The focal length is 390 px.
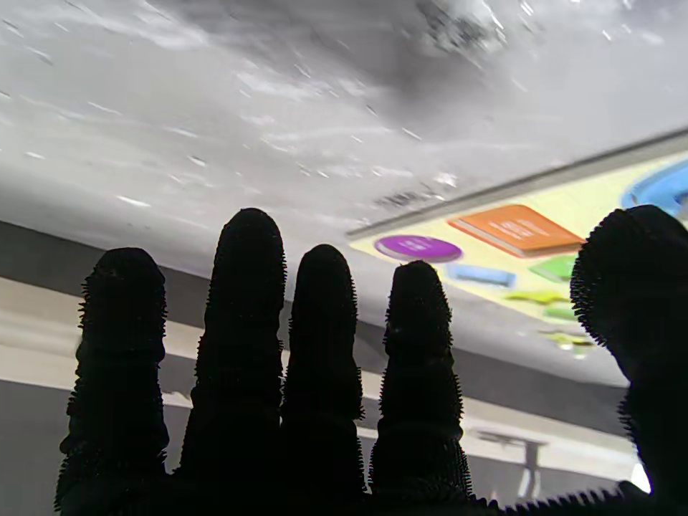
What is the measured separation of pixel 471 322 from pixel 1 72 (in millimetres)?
457

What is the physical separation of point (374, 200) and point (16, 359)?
1.369 ft

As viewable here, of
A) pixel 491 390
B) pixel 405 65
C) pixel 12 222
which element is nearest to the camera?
pixel 405 65

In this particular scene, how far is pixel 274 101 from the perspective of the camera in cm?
12.7

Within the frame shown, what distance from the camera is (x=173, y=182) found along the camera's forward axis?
205mm

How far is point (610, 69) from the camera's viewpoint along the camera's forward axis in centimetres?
9.8

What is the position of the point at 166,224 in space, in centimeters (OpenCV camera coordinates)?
(-13.7, -2.6, 29.0)

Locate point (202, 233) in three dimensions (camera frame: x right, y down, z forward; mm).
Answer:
(-110, -19, 295)

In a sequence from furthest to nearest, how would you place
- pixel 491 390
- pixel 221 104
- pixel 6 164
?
pixel 491 390 → pixel 6 164 → pixel 221 104

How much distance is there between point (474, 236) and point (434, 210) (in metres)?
0.029

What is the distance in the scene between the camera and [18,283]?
1.235 ft

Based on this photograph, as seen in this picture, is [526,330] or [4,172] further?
[526,330]

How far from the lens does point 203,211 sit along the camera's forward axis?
0.805 feet

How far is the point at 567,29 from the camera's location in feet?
0.293

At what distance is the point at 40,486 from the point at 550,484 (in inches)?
37.24

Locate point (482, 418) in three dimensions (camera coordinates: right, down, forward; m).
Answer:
(0.260, 0.304, 0.768)

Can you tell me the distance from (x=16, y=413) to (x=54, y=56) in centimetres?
41.2

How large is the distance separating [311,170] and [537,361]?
704mm

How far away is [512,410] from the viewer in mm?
818

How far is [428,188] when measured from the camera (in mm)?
169

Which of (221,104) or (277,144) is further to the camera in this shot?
(277,144)

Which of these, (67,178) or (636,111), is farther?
(67,178)

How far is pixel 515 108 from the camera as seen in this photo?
0.379 ft
